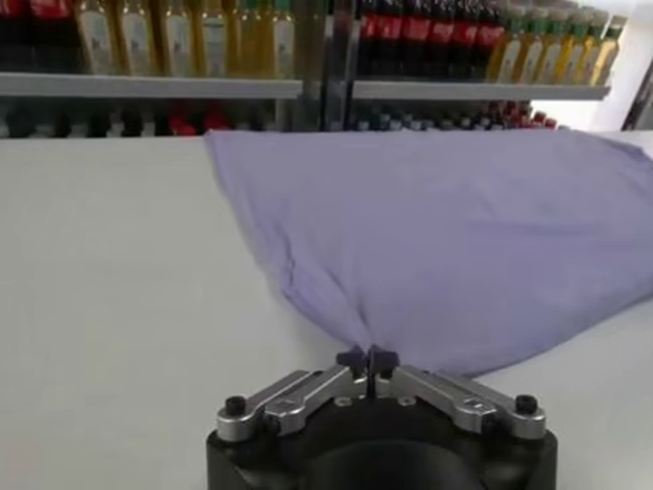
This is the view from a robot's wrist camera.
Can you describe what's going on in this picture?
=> A black and silver gripper is at the edge of a light purple piece of fabric spread on a white surface, with its jaws closed at the fabric's near corner. Behind the surface are shelves lined with bottles of dark and yellowish drinks.
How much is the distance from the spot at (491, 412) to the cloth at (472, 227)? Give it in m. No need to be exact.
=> 0.23 metres.
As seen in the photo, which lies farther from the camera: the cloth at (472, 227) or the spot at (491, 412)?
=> The cloth at (472, 227).
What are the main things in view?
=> A gripper, purple fabric, a white surface, and shelves of bottles.
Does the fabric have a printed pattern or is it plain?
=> It is plain, with no printed pattern visible, just some soft creases.
